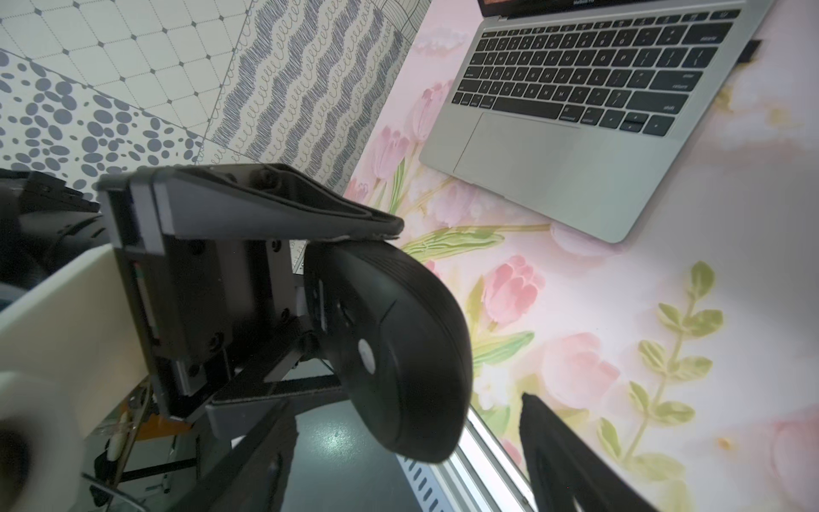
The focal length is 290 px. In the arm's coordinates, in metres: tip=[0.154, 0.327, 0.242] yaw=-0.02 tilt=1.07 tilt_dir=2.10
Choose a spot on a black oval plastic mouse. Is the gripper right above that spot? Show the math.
Black oval plastic mouse: at (399, 355)
Going straight down, the gripper lands at: (589, 389)
Gap right in the image ~ 0.016 m (as if seen from straight overhead; perspective puts the point's pixel left of the landing spot)
Gap up in the image ~ 0.015 m
Image right, in the arm's axes = (cos(yaw), sin(yaw)) = (cos(-0.02), sin(-0.02)) = (1.000, -0.020)
Image up, in the arm's axes = (-sin(yaw), cos(yaw)) = (0.020, 1.000)
Move = gap right * image right + gap up * image up = 0.016 * (1.000, -0.020) + 0.015 * (0.020, 1.000) = (0.016, 0.015) m
Target = tip + move = (0.154, 0.327) + (0.016, 0.015) = (0.170, 0.342) m
Length of the move = sqrt(0.016**2 + 0.015**2) = 0.022 m
Lined up (within 0.02 m)? 0.022 >= 0.02, so no
